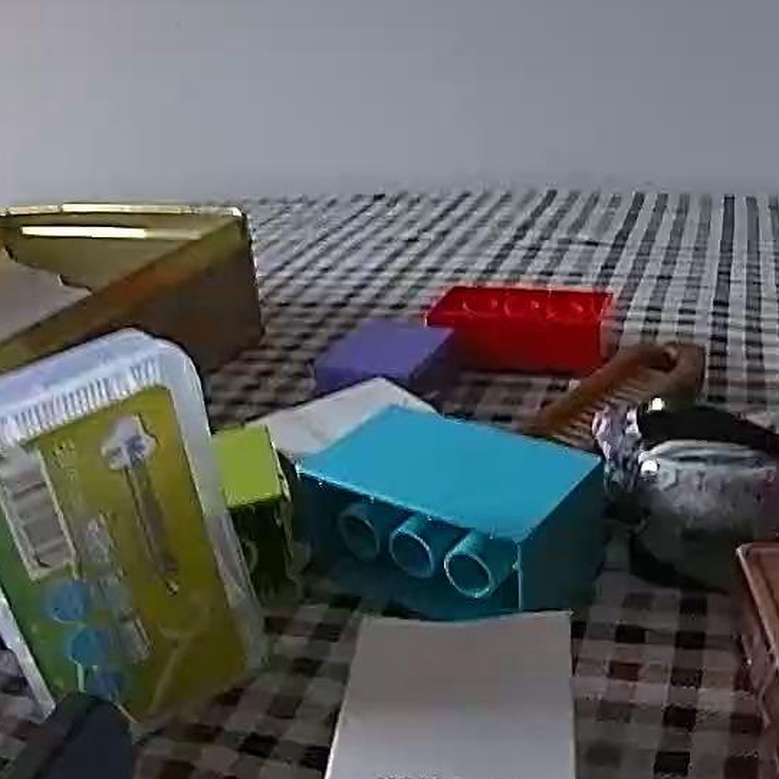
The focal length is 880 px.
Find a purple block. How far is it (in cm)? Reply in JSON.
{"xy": [385, 349], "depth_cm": 29.3}
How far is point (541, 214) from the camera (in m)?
0.50
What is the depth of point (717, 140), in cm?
51.8
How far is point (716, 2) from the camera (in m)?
0.47
